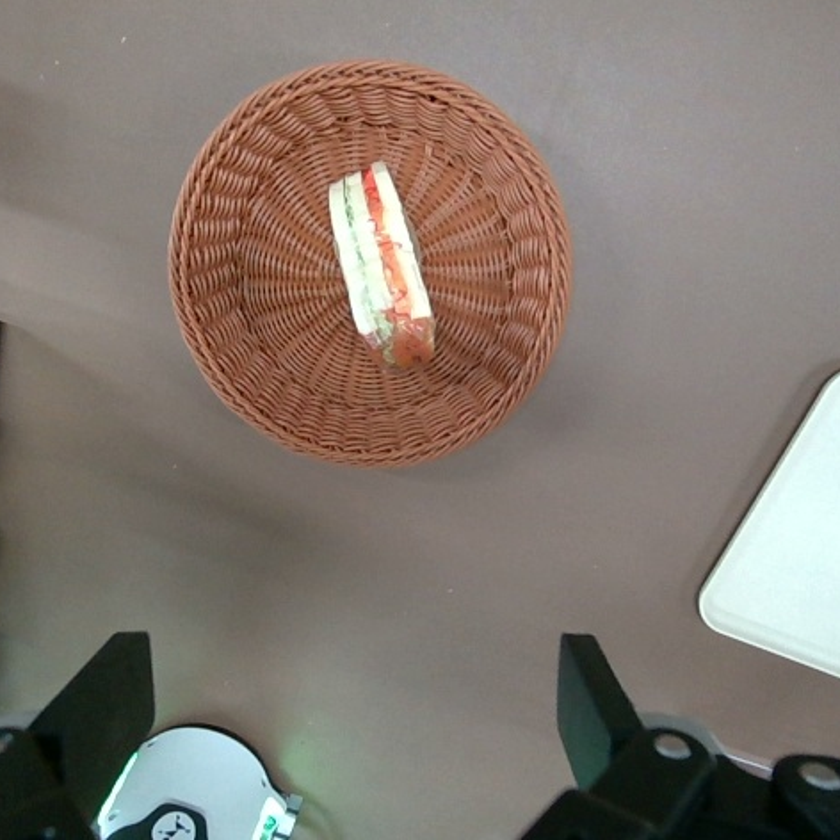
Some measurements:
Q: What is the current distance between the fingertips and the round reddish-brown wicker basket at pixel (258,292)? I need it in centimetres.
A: 43.7
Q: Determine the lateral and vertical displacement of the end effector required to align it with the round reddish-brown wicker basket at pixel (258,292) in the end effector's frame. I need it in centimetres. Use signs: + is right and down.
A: -10.9, -9.0
